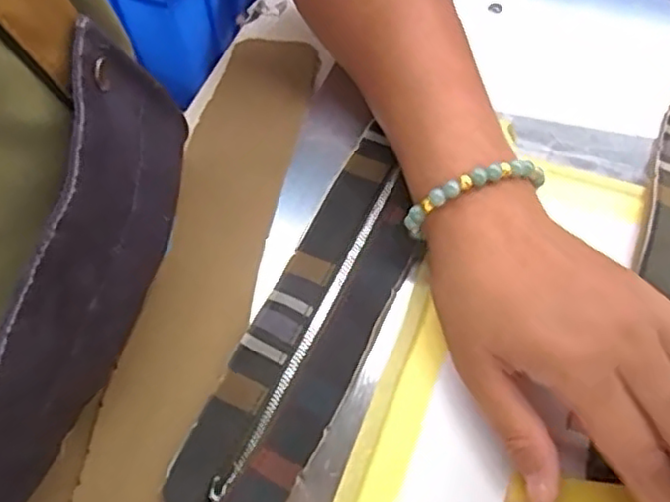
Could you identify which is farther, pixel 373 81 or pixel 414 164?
pixel 373 81

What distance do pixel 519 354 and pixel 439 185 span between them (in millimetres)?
82

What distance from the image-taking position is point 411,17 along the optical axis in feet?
1.046

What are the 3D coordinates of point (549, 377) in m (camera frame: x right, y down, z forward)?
(0.082, 0.048, 0.252)

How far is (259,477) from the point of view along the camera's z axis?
27.3 cm

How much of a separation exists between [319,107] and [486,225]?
153 millimetres

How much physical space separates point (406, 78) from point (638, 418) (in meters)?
0.181

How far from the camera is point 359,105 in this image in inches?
14.84

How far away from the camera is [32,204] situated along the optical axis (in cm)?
23.3

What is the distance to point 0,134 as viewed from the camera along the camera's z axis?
224 millimetres

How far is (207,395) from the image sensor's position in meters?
0.293

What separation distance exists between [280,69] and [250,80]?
2.0 cm

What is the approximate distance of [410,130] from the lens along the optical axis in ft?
1.043

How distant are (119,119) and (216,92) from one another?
5.75 inches

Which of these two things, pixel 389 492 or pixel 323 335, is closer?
pixel 389 492

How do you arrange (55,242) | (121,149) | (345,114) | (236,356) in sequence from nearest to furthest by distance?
(55,242)
(121,149)
(236,356)
(345,114)

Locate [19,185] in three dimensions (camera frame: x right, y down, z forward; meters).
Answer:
(-0.108, -0.022, 0.230)

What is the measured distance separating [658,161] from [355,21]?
17.3 cm

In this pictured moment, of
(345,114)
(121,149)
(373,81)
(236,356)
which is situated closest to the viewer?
(121,149)

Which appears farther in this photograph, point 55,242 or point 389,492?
point 389,492

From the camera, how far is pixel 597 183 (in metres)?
0.341

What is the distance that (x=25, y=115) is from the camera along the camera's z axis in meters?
0.230

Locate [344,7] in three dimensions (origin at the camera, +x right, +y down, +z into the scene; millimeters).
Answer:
(5, -125, 343)
